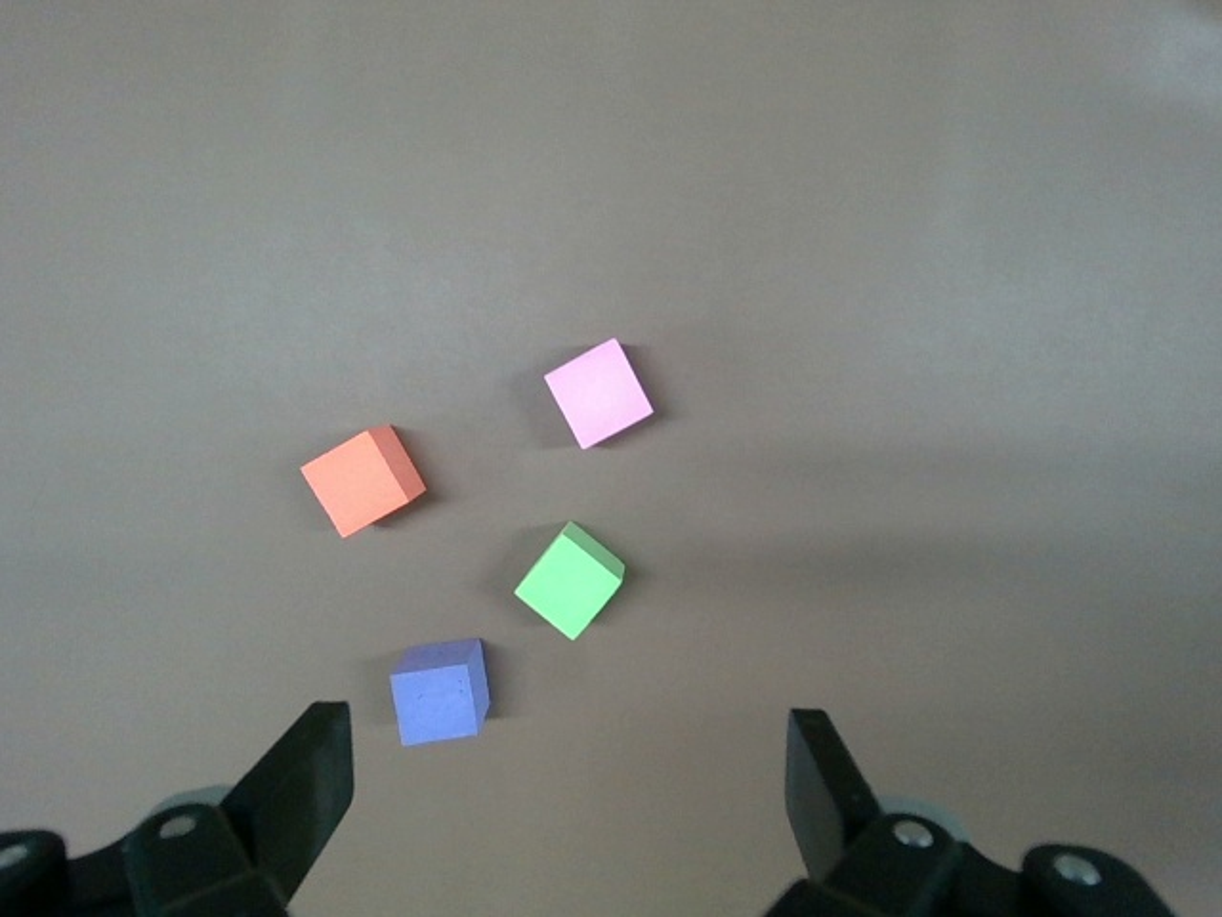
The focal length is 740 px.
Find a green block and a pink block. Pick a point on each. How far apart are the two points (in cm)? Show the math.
Green block: at (575, 577), depth ~ 56.7 cm
Pink block: at (596, 386), depth ~ 54.6 cm
Difference across the image ~ 14.5 cm
Depth difference = 56.7 - 54.6 = 2.1 cm
Total distance = sqrt(difference across the image**2 + depth difference**2) = sqrt(14.5**2 + 2.1**2) = 14.7 cm
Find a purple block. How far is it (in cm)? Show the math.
Pixel: (440, 679)
Edges: (433, 645), (447, 738)
Span in pixels = sqrt((447 - 433)**2 + (738 - 645)**2) = 94 px
Physical span ~ 7.5 cm
Depth = focal length * physical span / span in pixels = 740 * 7.5 / 94 = 59.0 cm
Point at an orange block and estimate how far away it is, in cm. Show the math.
Pixel: (367, 478)
Edges: (322, 503), (407, 455)
Span in pixels = sqrt((407 - 322)**2 + (503 - 455)**2) = 98 px
Physical span ~ 7.3 cm
Depth = focal length * physical span / span in pixels = 740 * 7.3 / 98 = 55.1 cm
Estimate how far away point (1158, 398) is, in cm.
61.2
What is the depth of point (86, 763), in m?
0.65
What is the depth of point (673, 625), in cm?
63.3
